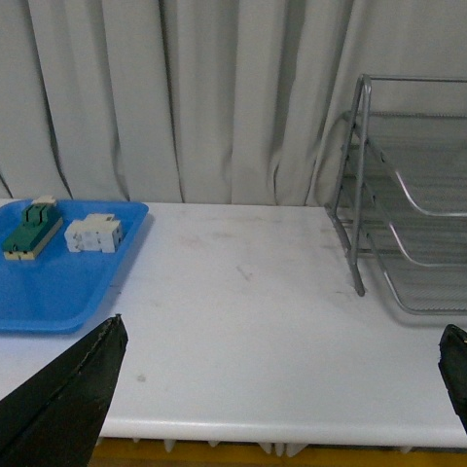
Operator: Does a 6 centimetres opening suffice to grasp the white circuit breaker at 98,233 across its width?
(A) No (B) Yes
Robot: A
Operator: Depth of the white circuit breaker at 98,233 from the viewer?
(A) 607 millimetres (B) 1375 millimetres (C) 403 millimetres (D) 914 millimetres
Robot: A
